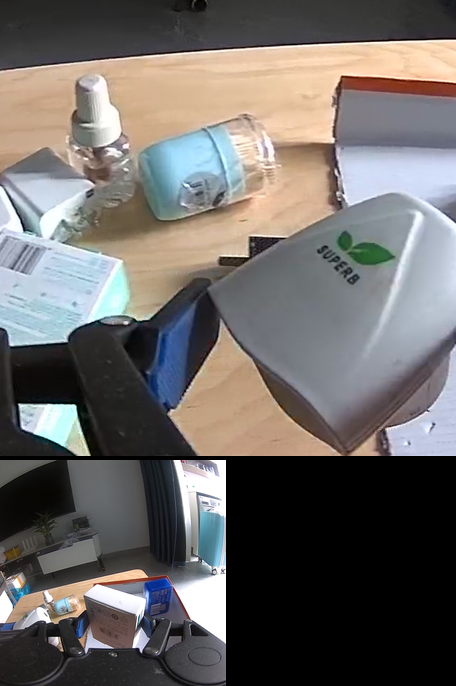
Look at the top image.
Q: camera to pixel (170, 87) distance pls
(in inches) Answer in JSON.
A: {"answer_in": 17.3}
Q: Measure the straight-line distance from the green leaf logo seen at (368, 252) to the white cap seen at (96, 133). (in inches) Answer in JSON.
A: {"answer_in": 8.9}
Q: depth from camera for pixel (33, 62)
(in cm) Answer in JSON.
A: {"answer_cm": 117.0}
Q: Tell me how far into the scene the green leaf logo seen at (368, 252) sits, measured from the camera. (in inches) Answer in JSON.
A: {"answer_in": 4.9}
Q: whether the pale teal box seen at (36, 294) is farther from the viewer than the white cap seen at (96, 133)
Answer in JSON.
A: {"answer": false}
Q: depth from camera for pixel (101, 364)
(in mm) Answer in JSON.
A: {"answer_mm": 93}
